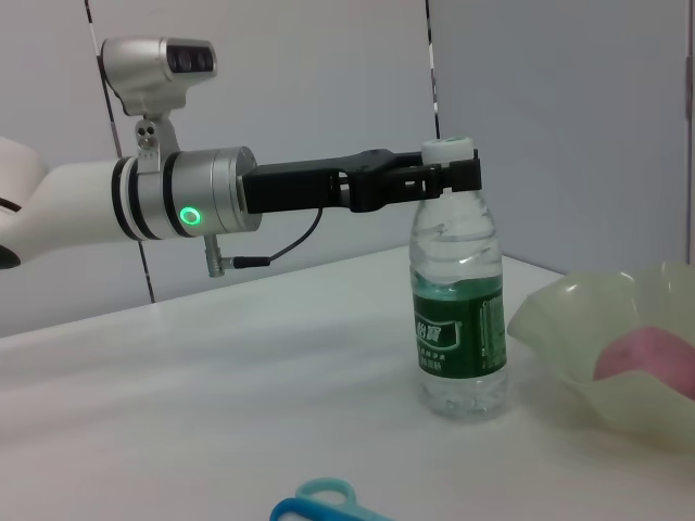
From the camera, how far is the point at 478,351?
407mm

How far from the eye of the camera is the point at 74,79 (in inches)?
27.98

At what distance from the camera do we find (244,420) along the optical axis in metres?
0.455

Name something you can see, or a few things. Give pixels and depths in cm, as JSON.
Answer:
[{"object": "bottle", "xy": [459, 326], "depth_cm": 40.2}]

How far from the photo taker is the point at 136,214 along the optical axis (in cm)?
41.4

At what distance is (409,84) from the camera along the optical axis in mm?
844

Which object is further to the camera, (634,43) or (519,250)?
(519,250)

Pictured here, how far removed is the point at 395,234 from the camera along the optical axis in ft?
2.918

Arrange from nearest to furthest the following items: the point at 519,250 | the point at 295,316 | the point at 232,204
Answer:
the point at 232,204 → the point at 295,316 → the point at 519,250

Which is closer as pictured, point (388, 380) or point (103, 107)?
point (388, 380)

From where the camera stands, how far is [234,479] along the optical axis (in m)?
0.388

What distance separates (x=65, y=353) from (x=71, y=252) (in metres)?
0.170

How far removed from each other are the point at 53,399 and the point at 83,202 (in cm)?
19.5

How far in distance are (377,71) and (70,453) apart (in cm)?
57.2

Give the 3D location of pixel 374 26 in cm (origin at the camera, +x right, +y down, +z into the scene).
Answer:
(2.3, -28.8, 80.9)

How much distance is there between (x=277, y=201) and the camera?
402 millimetres

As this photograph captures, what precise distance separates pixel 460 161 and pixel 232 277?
47.5 centimetres

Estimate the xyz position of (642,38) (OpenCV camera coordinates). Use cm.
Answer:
(23.1, -18.0, 53.5)
